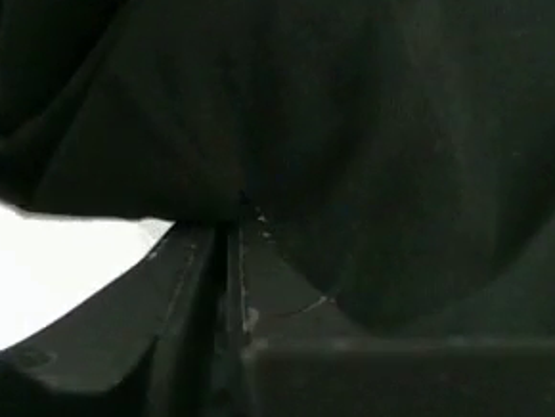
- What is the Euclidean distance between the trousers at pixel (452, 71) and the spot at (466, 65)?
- 0.4 centimeters.
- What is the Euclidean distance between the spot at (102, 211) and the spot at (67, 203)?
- 0.7 centimeters.
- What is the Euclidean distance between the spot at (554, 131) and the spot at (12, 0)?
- 13.6 centimeters.
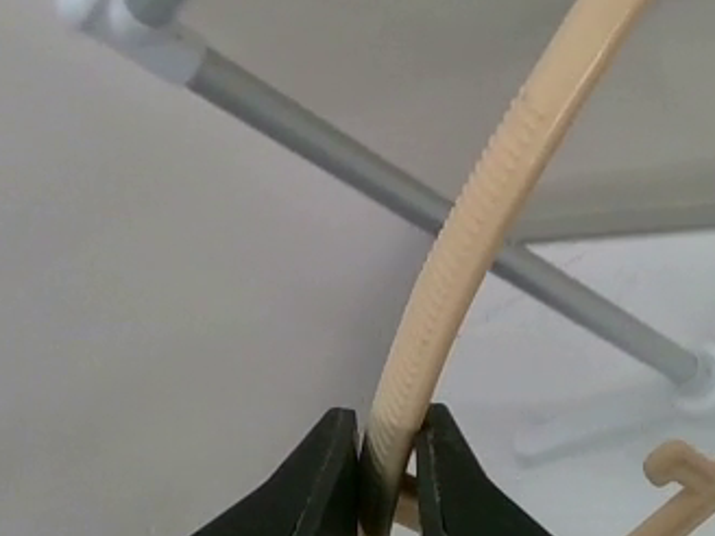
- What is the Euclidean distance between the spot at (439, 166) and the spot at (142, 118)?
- 30.6 centimeters.
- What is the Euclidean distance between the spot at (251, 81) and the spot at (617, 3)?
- 29.9 centimeters.
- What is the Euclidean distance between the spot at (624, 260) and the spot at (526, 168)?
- 67.5 centimeters.
